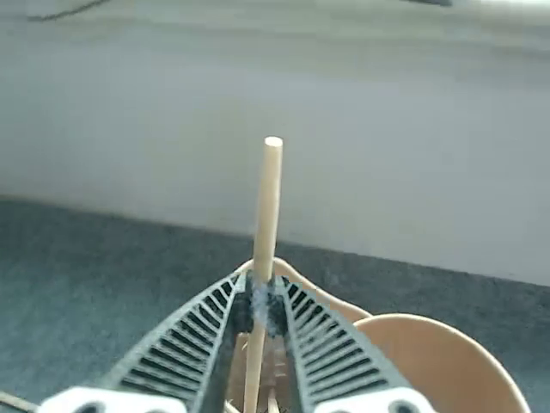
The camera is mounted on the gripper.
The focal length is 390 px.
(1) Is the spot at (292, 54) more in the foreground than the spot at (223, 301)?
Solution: No.
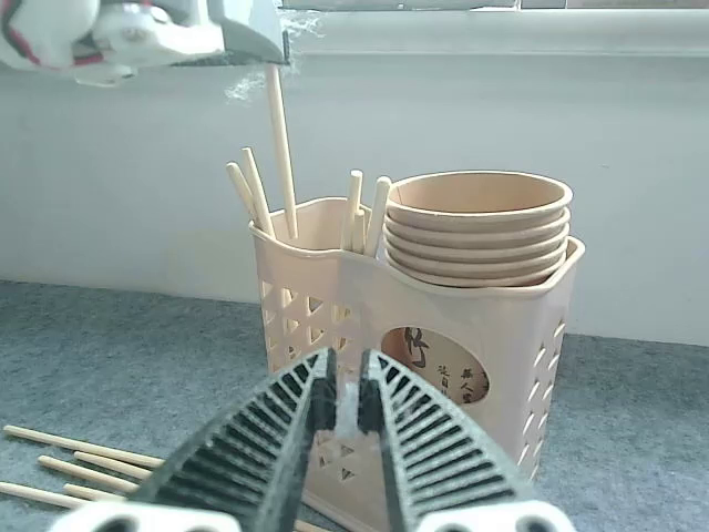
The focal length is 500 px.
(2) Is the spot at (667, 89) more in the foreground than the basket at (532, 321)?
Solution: No.
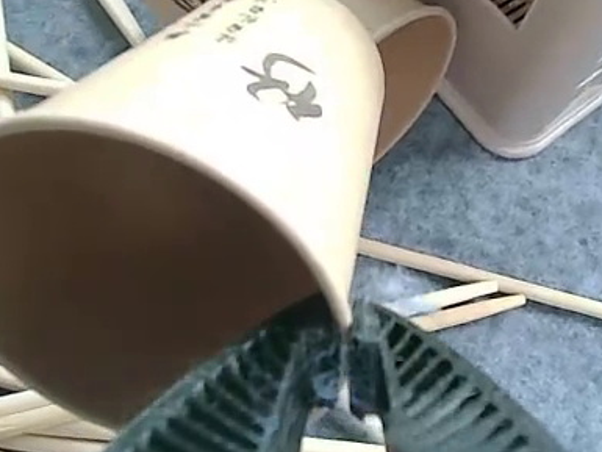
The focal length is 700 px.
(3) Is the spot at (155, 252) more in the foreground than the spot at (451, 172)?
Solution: Yes.
